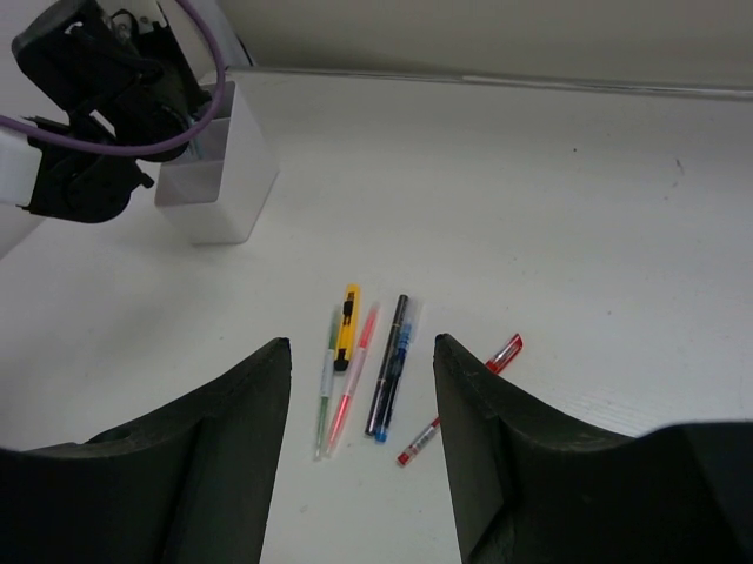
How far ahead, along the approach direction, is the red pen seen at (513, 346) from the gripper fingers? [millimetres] roughly 139 mm
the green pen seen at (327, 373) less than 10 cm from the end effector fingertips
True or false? false
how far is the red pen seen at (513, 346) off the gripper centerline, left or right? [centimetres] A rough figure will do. right by 12 cm
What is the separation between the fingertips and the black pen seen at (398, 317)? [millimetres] roughly 303 mm
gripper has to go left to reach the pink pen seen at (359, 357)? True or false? true
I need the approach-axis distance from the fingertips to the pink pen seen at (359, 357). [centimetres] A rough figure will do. roughly 15 cm
